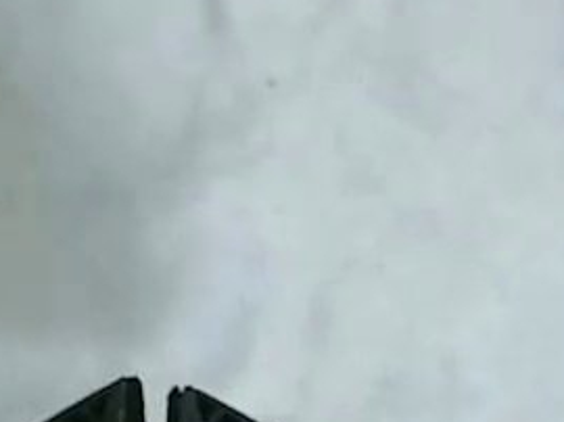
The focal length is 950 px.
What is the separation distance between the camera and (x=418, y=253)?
0.142 metres

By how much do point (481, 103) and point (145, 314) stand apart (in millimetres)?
57

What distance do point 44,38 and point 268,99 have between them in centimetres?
3.2

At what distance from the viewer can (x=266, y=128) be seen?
13.5 cm

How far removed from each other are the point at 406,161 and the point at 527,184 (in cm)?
1.8

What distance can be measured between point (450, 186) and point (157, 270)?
0.044m

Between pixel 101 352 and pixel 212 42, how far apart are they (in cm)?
4.8

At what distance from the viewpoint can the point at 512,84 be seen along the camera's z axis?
138 millimetres

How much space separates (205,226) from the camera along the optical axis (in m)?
0.137

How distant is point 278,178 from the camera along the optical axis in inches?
5.39

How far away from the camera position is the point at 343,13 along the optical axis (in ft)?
0.436

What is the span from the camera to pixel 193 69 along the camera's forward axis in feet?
0.433

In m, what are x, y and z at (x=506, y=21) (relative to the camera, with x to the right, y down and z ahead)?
(0.030, -0.026, 0.136)

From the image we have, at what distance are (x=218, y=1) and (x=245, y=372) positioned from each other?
0.179 ft

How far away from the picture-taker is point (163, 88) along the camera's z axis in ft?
0.433

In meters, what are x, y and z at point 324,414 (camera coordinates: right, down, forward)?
(0.007, 0.031, 0.147)

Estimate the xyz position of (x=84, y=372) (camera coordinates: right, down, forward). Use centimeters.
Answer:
(-3.0, 2.5, 14.0)

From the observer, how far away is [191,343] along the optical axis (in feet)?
0.464
